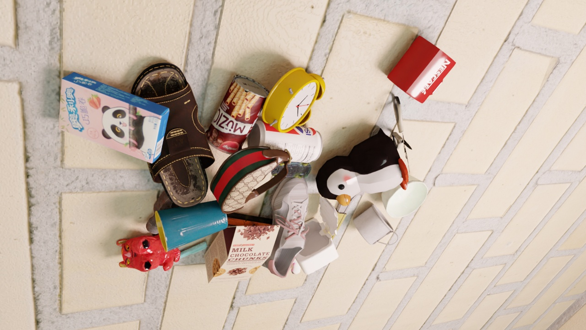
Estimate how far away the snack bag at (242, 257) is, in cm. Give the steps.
Edge pixels: (205, 253), (271, 253)
Physical size across the view ≈ 14.3 cm
Size in the image = 271 − 205 = 66 px
Focal length ≈ 420 px
Distance from the camera = focal length × physical size / size in the image = 420 × 14.3 / 66 = 91.0 cm
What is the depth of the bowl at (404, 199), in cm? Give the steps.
Edge pixels: (385, 210), (427, 186)
Physical size across the view ≈ 11.8 cm
Size in the image = √((427 − 385)² + (210 − 186)²) = 48 px
Distance from the camera = focal length × physical size / size in the image = 420 × 11.8 / 48 = 103.2 cm
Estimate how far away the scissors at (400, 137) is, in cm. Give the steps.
Edge pixels: (390, 94), (409, 172)
Physical size across the view ≈ 16.7 cm
Size in the image = √((409 − 390)² + (172 − 94)²) = 80 px
Distance from the camera = focal length × physical size / size in the image = 420 × 16.7 / 80 = 87.7 cm
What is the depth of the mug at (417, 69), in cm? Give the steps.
Edge pixels: (438, 47), (404, 91)
Physical size across the view ≈ 10.8 cm
Size in the image = √((438 − 404)² + (91 − 47)²) = 56 px
Distance from the camera = focal length × physical size / size in the image = 420 × 10.8 / 56 = 81.0 cm
